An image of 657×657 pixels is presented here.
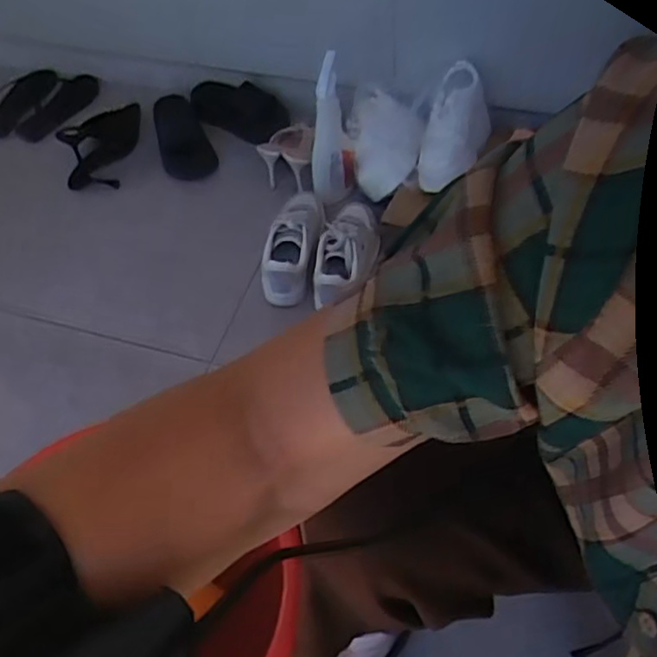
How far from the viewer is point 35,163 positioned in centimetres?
137.9

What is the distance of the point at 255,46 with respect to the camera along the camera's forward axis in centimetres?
114.5

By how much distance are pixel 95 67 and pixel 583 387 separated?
1.533 m

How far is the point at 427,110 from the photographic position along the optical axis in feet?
3.701

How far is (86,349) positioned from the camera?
1.094 metres

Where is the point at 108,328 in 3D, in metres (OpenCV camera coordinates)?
(-0.379, 0.001, 1.119)

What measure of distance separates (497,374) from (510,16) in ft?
3.774

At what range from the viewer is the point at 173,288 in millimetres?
1158

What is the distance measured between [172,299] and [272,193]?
286 millimetres

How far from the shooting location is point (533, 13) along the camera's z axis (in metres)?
1.189

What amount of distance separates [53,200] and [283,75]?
0.516 m

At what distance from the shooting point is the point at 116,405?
101.9 cm

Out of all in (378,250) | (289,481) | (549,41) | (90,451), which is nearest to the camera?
(90,451)

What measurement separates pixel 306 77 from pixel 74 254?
55.5cm

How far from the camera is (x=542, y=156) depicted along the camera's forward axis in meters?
0.231

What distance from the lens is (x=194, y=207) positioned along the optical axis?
124.1 cm

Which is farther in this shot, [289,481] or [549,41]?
[549,41]

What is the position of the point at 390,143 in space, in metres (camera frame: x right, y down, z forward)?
(0.109, -0.326, 1.148)

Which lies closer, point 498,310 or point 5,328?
point 498,310

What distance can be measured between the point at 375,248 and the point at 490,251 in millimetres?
895

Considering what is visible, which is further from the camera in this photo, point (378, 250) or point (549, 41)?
point (549, 41)

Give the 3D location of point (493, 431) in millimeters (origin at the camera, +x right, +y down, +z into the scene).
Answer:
(66, 41, 260)

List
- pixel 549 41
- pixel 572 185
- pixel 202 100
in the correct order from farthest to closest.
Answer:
pixel 202 100, pixel 549 41, pixel 572 185
